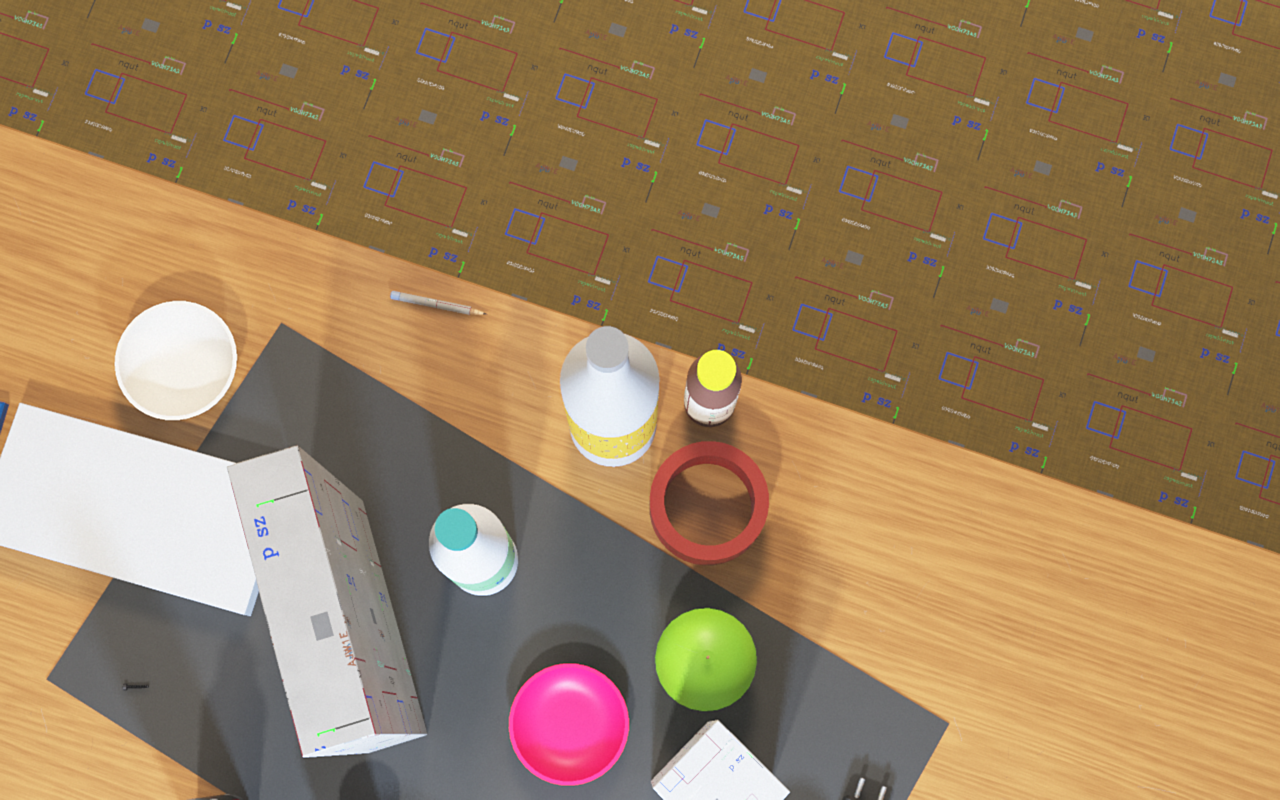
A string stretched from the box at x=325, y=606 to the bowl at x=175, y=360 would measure 1.4 ft.
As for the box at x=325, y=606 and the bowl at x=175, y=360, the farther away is the bowl.
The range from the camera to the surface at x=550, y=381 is 5.0 ft.
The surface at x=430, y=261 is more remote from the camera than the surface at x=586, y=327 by 3.0 ft.
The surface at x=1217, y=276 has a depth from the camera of 8.0 ft.
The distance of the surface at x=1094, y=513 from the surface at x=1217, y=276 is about 3.5 ft.
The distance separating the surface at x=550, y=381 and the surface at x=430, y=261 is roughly 3.2 ft.
